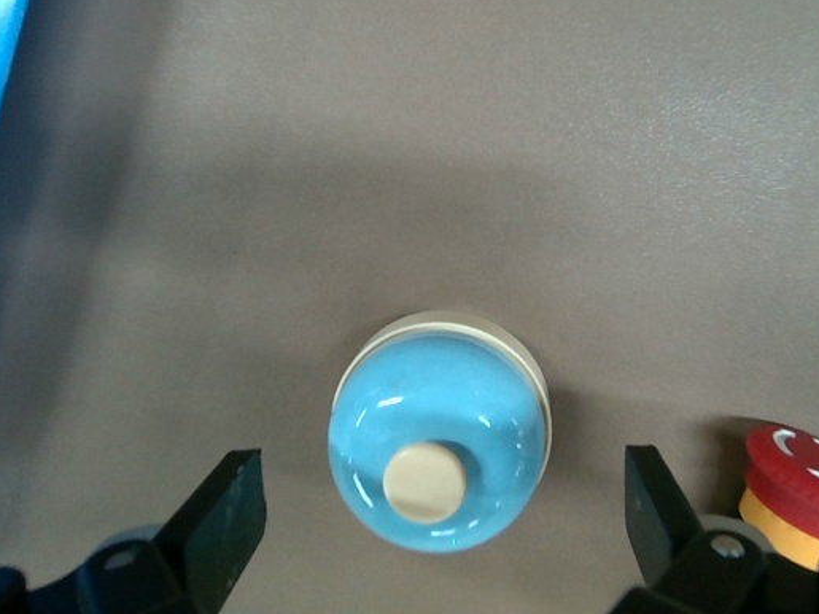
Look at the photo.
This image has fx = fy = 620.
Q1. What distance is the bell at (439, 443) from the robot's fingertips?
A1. 2.0 centimetres

